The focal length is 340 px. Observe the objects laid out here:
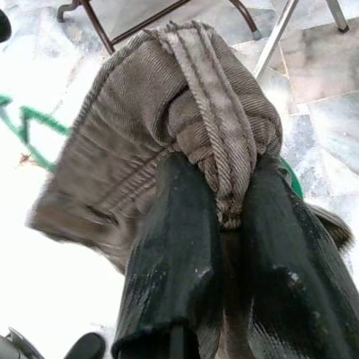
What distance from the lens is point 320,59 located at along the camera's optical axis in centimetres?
102.2

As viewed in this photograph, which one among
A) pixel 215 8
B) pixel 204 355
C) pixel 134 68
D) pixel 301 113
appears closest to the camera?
pixel 204 355

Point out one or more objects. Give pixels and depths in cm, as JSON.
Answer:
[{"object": "brown garment", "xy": [201, 92], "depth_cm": 7.9}]

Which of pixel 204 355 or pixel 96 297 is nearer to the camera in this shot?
pixel 204 355

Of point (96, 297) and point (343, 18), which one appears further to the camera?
point (343, 18)

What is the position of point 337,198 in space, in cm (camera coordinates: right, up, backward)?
(38.6, -4.6, -81.3)

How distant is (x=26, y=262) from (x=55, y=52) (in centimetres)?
74.2

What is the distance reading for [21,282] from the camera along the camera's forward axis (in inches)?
33.26

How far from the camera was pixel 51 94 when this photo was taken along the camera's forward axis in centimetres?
112.7

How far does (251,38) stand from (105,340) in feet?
3.190

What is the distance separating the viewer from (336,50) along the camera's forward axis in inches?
40.53

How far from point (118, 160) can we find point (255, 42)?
1.107m

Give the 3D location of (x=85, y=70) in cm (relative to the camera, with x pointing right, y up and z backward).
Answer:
(-31.0, 36.2, -115.3)

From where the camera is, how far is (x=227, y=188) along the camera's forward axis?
2.75 inches

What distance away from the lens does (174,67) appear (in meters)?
0.084

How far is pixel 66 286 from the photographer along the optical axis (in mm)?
821

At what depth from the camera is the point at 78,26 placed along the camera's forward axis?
1270 mm

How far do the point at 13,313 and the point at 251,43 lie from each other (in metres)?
1.010
